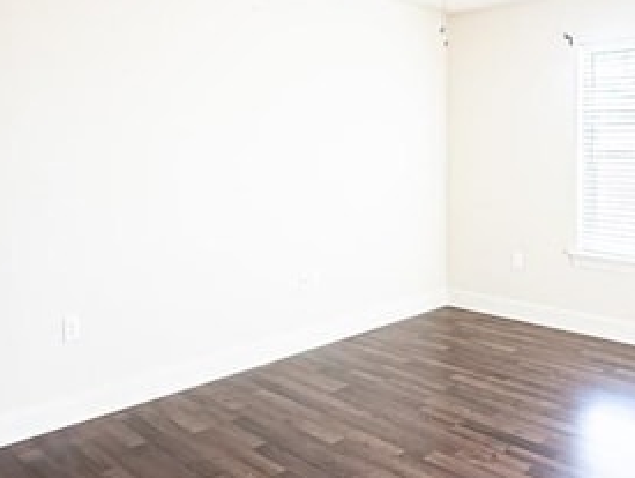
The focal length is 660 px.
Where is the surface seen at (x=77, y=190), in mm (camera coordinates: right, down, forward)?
(-1206, -256, 3252)

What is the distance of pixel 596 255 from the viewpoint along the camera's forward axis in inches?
187

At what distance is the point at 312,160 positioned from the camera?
174 inches

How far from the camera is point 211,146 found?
3.79m

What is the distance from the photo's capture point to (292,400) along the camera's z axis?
363 centimetres

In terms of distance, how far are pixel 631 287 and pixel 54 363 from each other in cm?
371

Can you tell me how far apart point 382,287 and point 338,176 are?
3.26 ft

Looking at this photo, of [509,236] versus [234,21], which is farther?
[509,236]

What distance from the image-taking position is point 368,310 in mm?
4961

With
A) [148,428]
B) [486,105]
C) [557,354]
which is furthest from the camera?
[486,105]

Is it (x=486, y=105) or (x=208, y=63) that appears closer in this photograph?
(x=208, y=63)

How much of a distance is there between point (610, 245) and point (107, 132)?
139 inches

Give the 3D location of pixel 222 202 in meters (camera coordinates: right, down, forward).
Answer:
(-0.57, -0.24, 3.90)

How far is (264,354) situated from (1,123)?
2.10 metres

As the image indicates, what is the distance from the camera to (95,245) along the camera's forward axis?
3.36 meters

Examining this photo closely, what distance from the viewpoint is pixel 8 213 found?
302 centimetres

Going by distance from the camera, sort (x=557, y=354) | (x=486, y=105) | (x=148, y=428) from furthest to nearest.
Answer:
(x=486, y=105), (x=557, y=354), (x=148, y=428)

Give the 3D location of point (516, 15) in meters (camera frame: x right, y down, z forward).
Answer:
(1.54, -1.75, 4.93)

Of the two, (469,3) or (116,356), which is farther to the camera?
(469,3)

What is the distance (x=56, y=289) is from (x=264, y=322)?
1.40 metres

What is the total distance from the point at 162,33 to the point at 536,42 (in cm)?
288

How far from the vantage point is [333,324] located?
4.69m

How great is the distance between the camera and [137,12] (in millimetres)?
3359
